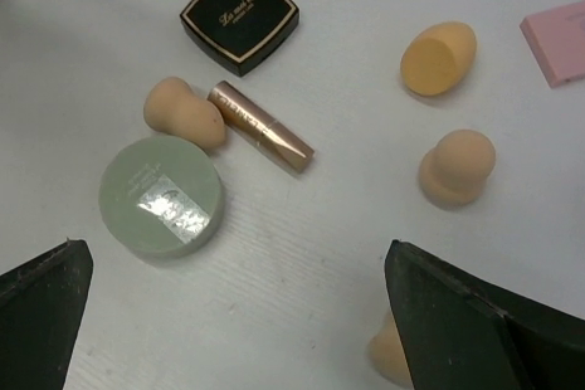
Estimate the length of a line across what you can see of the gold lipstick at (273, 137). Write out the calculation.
Physical span ≈ 8.0 cm
Edges: (213, 90), (307, 164)
Apparent span = √((307 - 213)² + (164 - 90)²) = 120 px
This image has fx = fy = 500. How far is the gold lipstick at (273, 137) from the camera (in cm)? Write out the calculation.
Depth = focal length · physical span / apparent span = 500 · 8.0 / 120 = 33.3 cm
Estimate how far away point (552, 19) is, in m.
0.34
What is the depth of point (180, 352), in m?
0.30
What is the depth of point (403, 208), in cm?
31.6
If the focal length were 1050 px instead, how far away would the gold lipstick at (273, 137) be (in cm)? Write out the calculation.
Depth = focal length · physical span / apparent span = 1050 · 8.0 / 120 = 70.0 cm
